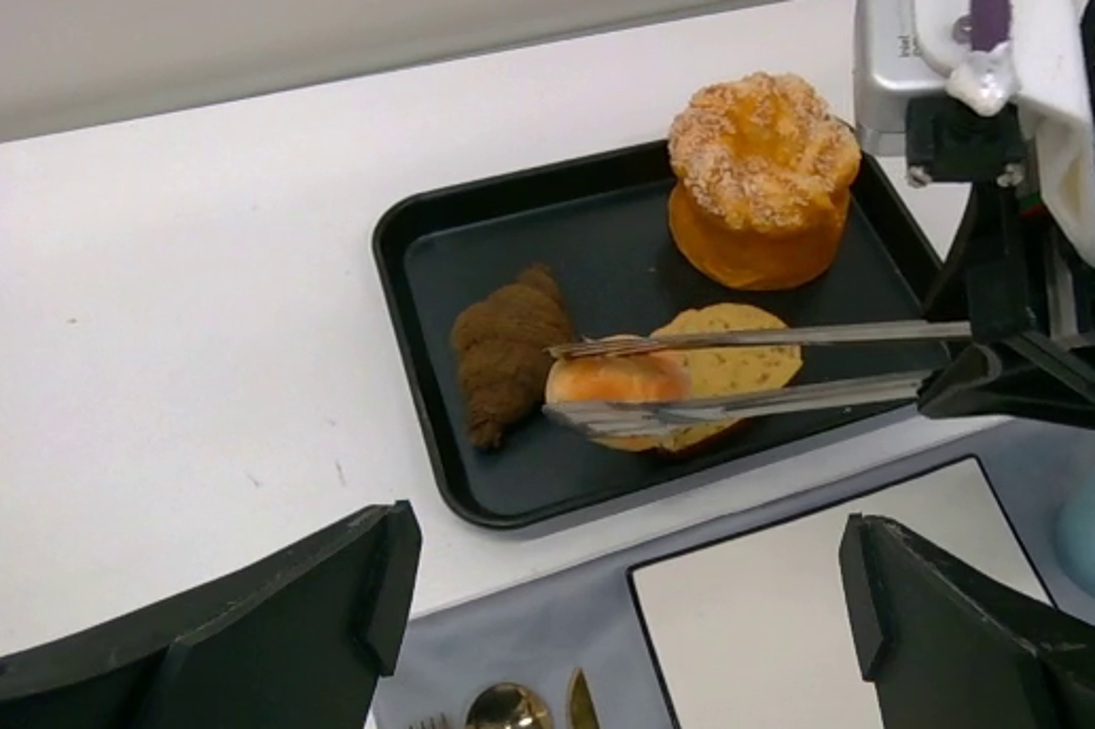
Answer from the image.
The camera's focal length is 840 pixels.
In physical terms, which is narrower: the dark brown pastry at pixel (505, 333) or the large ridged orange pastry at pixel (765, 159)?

dark brown pastry

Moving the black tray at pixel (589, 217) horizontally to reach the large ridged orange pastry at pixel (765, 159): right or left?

right

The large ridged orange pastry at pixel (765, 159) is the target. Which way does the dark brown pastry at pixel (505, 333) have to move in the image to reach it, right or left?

right

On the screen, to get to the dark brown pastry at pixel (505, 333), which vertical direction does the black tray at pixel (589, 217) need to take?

down

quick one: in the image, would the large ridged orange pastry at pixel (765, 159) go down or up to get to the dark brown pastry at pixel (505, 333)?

down

